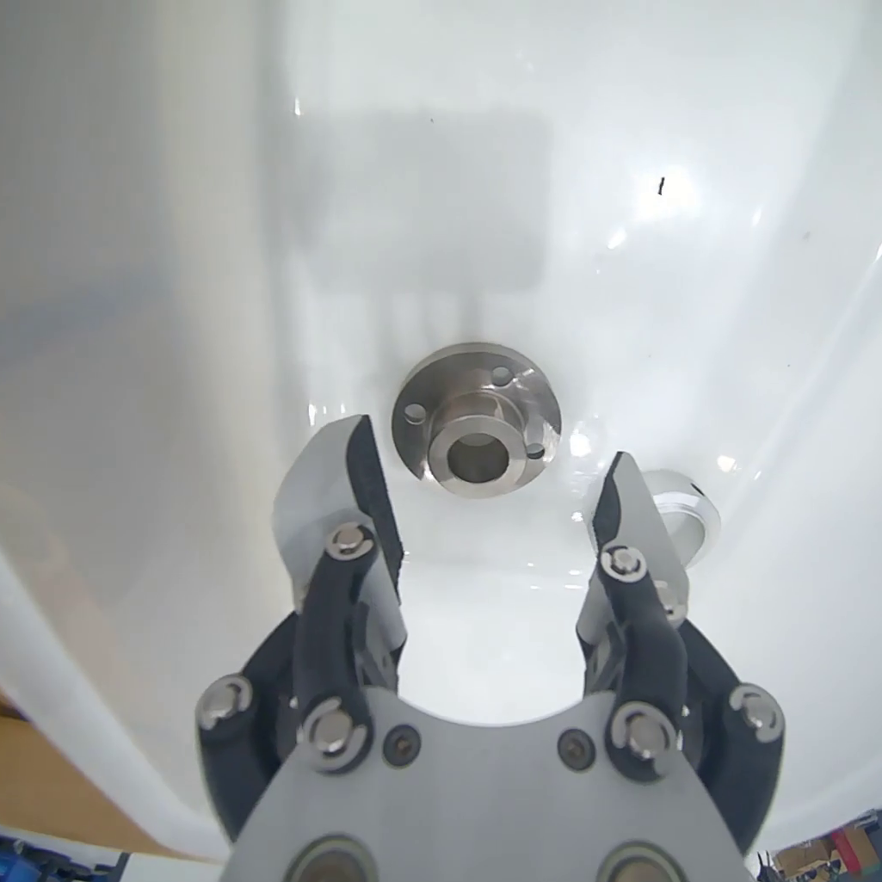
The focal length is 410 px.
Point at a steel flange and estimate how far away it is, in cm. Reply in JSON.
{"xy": [476, 423], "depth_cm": 11.6}
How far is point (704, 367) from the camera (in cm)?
13.6
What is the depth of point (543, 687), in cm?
25.2
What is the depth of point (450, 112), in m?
0.10
